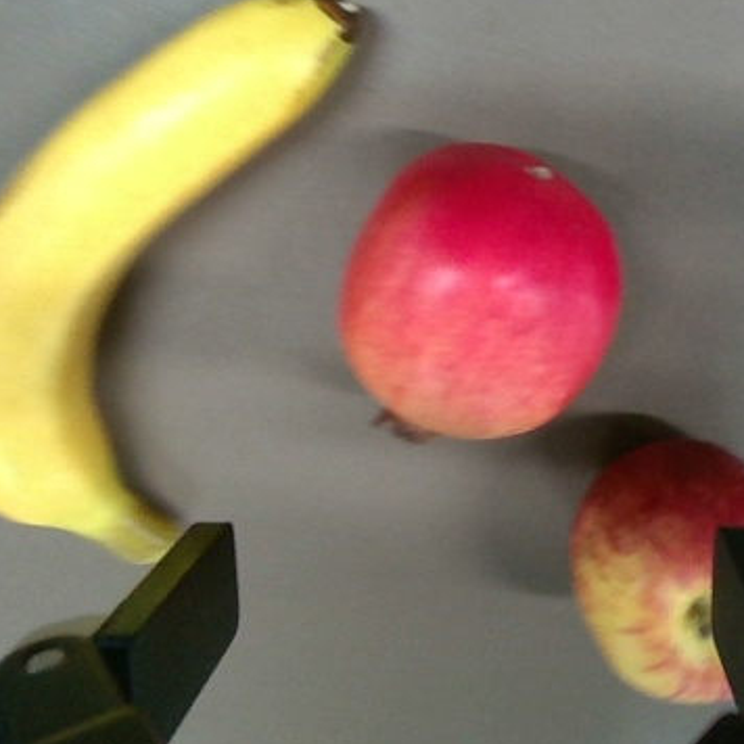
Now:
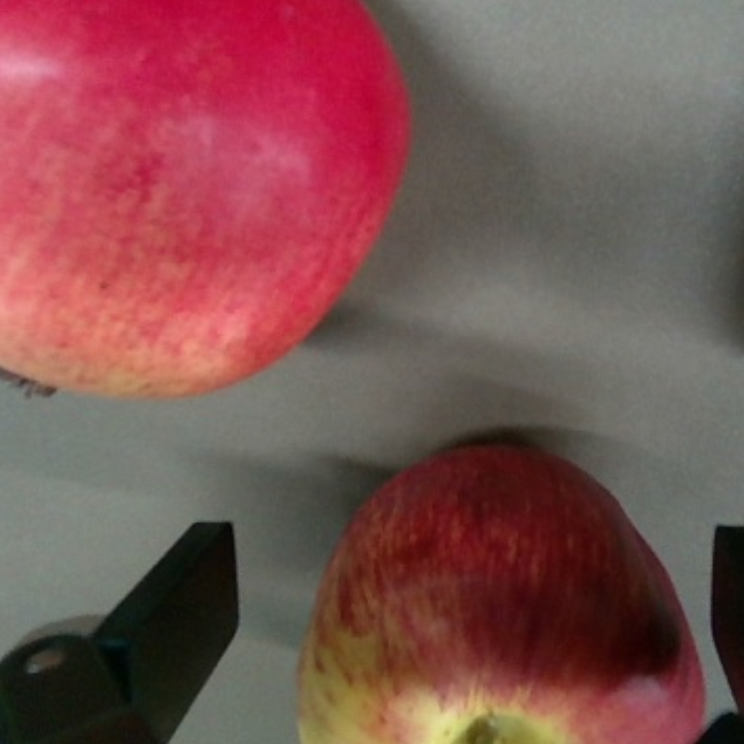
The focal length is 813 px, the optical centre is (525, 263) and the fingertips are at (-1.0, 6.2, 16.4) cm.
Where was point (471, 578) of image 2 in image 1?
[686, 515]
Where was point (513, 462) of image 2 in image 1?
[685, 448]
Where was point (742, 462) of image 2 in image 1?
out of view
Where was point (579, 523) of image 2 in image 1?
[739, 477]
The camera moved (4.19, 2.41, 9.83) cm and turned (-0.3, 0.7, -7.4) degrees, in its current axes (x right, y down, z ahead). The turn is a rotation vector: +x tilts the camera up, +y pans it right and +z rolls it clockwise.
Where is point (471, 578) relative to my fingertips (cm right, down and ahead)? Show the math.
Match in image 1: (686, 515)
Lens distortion: small
Corrected for the turn = (686, 515) rotated by (0.3, -0.7, 7.4) degrees = (642, 528)
Shift in x = 642 − 471 = 171 px
Pixels from centre = 642 − 525 = 117 px
Depth = (focal length × move right − pixels from centre × move ahead) / shift = (813 × 4.19 − 117 × 9.83) / 171 = (3406.47 − 1150.11) / 171 = 2256.36 / 171 = 13.2 cm
Right of the camera = (x − centre x) × depth / focal length = (471 − 525) × 13.2 / 813 = -0.9 cm
Down from the camera = (y − centre y) × depth / focal length = (578 − 263) × 13.2 / 813 = 5.1 cm
From the fingertips = (right, down, depth) − fingertips = (-0.9, 5.1, 13.2) − (-1.0, 6.2, 16.4) = (0.1, -1.1, -3.2) cm
Between the fingers? maybe
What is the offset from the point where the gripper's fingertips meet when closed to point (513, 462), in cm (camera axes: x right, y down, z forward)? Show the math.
Match in image 1: (685, 448)
Lens distortion: small
Corrected for the turn = (685, 448) rotated by (0.3, -0.7, 7.4) degrees = (650, 462)
Shift in x = 650 − 513 = 137 px
Pixels from centre = 650 − 525 = 125 px
Depth = (focal length × move right − pixels from centre × move ahead) / shift = (813 × 4.19 − 125 × 9.83) / 137 = (3406.47 − 1228.75) / 137 = 2177.72 / 137 = 15.9 cm
Right of the camera = (x − centre x) × depth / focal length = (513 − 525) × 15.9 / 813 = -0.2 cm
Down from the camera = (y − centre y) × depth / focal length = (462 − 263) × 15.9 / 813 = 3.9 cm
From the fingertips = (right, down, depth) − fingertips = (-0.2, 3.9, 15.9) − (-1.0, 6.2, 16.4) = (0.8, -2.3, -0.5) cm
Between the fingers? no
